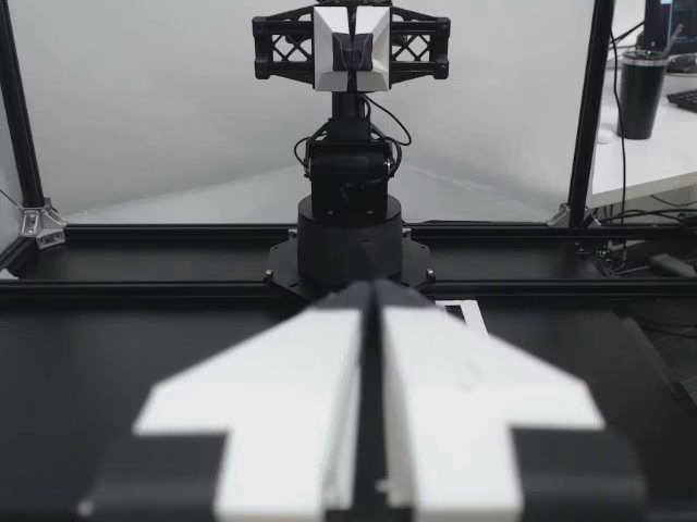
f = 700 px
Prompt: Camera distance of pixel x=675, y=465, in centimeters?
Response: ~51.3 cm

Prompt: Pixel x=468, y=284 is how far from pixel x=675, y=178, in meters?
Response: ~0.573 m

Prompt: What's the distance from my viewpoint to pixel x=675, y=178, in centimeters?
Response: ~113.3 cm

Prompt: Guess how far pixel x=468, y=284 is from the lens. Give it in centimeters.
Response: ~74.8 cm

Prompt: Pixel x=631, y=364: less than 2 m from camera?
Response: yes

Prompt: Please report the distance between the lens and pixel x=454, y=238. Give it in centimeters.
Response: ~88.4 cm

